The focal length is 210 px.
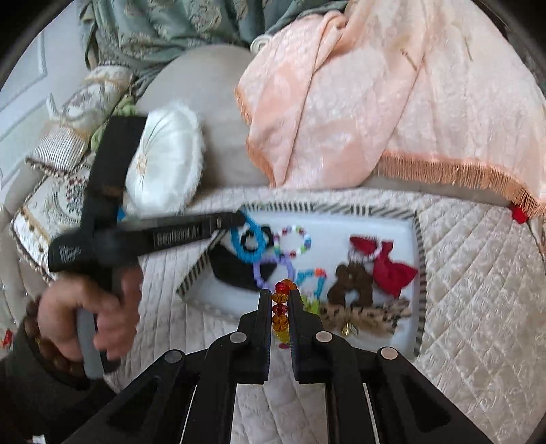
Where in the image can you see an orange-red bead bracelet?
(281, 307)

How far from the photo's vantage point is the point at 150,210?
0.568 m

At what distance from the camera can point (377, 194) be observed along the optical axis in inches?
15.29

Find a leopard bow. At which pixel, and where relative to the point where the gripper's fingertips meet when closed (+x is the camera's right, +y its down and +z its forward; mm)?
(369,314), offset (102, 42, 75)

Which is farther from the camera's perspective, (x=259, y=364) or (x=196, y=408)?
(x=259, y=364)

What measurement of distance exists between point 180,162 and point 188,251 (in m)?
0.250

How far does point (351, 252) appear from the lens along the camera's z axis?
0.973ft

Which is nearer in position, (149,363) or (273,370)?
(273,370)

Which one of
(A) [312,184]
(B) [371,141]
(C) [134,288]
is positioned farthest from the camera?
(A) [312,184]

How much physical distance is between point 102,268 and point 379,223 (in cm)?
35.7

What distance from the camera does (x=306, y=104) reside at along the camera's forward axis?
37.1 cm

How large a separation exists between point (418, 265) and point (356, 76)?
36.0 centimetres

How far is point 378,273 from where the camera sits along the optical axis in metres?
0.220

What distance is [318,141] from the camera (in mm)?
399

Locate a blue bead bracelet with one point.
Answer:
(247, 244)

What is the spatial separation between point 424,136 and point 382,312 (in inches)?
12.27

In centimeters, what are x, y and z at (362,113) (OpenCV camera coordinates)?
(16.1, -23.6, 30.9)

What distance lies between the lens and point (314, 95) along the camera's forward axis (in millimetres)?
353

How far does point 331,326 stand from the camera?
0.216m

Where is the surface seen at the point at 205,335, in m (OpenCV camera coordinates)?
(-0.096, 0.130, 0.262)
